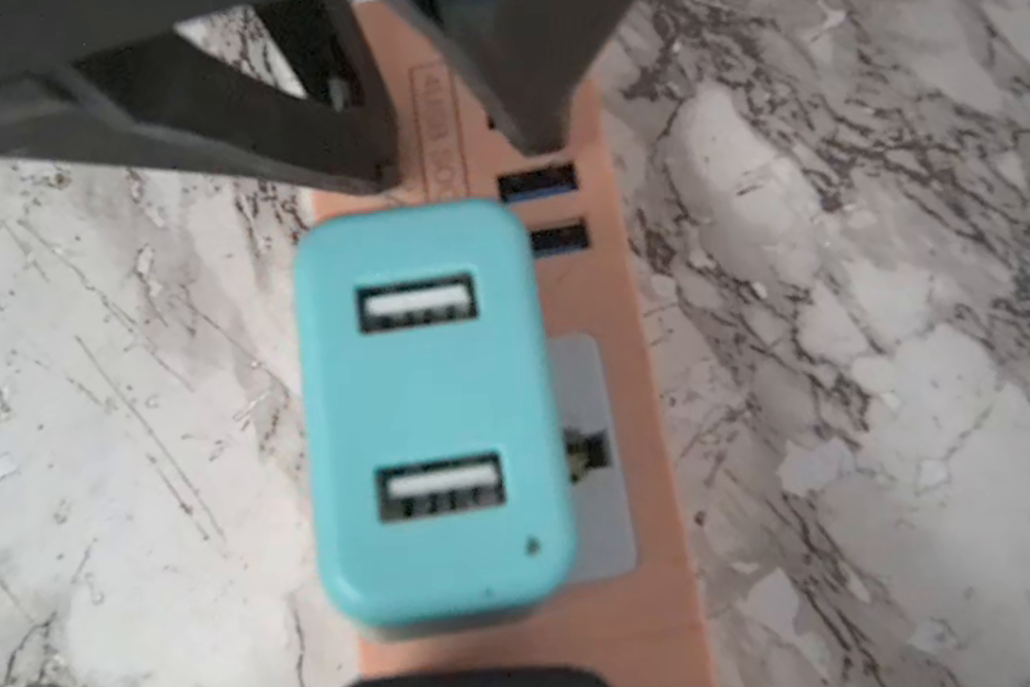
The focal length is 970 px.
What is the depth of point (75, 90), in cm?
8.8
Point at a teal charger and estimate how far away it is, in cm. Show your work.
Position in the image: (430, 413)
Edges: (405, 209), (457, 624)
Span in the image = √((457 - 405)² + (624 - 209)²) = 418 px
True span ≈ 4.0 cm
Distance from the camera = focal length × true span / span in the image = 970 × 4.0 / 418 = 9.3 cm
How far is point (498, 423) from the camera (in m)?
0.10
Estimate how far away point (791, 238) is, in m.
0.18
